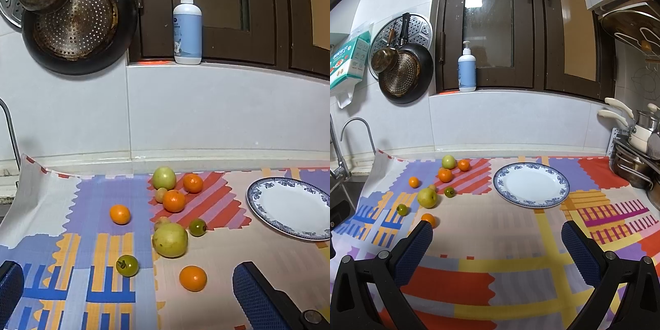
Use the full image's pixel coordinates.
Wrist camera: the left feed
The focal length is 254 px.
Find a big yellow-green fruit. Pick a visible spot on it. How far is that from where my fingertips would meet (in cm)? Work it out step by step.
Where the fingertips would meet: pixel (127, 257), depth ≈ 13.1 cm
Big yellow-green fruit: pixel (169, 240), depth ≈ 32.9 cm
Ahead = object depth - fingertip depth = 32.9 - 13.1 = 19.8 cm
Right of the fingertips ≈ 5.5 cm
Down from the fingertips ≈ 3.0 cm
Total distance = √(ahead² + right² + down²) = √(19.8² + 5.5² + 3.0²) = 20.8 cm
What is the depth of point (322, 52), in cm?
45.1
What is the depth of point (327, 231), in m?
0.341
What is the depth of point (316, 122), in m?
0.491
